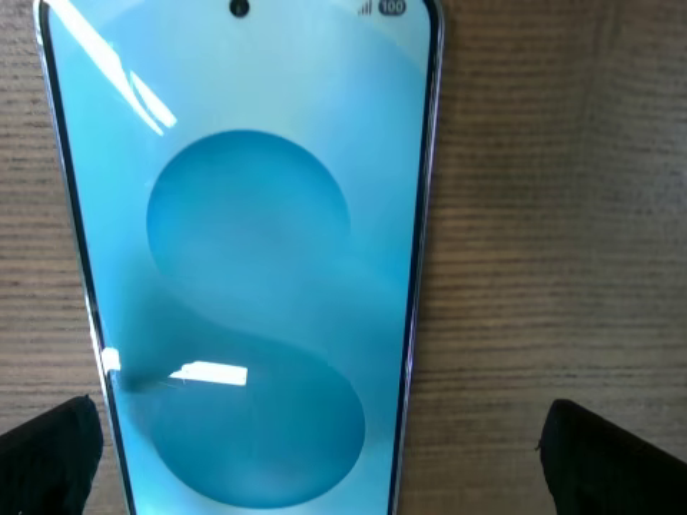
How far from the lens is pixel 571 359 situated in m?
0.120

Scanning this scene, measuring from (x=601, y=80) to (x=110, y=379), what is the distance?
12.7 centimetres

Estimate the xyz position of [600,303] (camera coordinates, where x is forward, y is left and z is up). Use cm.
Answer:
(11.5, -6.3, -1.1)

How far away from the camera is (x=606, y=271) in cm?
11.1

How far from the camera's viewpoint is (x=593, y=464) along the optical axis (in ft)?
0.262

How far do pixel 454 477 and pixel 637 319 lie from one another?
2.53 inches

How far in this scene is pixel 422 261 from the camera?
0.106 m

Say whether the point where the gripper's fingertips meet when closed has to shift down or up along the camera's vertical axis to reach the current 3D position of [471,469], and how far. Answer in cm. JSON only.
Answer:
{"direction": "down", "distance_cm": 2.6}

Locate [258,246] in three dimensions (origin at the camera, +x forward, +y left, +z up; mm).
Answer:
(98, 18, 2)

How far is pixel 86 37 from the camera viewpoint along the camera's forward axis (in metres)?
0.081

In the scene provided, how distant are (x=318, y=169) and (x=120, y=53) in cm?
4.2

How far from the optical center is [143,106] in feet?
0.282

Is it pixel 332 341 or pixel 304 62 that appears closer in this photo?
pixel 304 62

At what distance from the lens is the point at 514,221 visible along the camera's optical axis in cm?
10.5

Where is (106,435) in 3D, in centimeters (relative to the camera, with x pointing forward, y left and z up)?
(11.8, 6.2, -4.6)

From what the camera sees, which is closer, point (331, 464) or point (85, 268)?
point (85, 268)

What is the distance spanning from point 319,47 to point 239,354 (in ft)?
0.221

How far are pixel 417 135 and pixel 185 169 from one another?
1.83 inches

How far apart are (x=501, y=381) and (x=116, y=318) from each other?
0.312ft

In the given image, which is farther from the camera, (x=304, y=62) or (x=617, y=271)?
(x=617, y=271)

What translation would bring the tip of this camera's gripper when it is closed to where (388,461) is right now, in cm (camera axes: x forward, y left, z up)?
(2.9, -1.6, -2.0)

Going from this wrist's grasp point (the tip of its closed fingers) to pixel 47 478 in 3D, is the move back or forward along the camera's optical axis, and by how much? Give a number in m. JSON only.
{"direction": "back", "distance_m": 0.019}

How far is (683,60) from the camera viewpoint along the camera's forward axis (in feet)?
0.314

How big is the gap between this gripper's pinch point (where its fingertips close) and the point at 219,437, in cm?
3.5

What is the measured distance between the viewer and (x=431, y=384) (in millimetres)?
119
